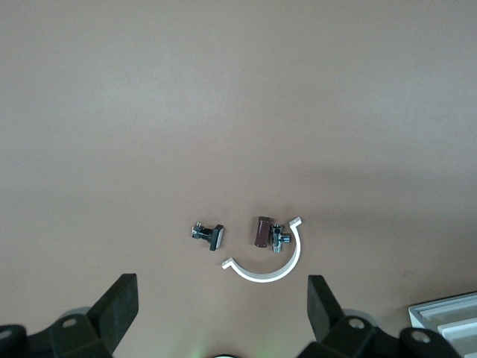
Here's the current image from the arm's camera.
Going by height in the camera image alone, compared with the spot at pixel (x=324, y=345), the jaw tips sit higher.
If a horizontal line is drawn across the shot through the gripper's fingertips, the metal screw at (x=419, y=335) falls below it.
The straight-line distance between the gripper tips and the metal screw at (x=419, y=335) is 0.099 m.
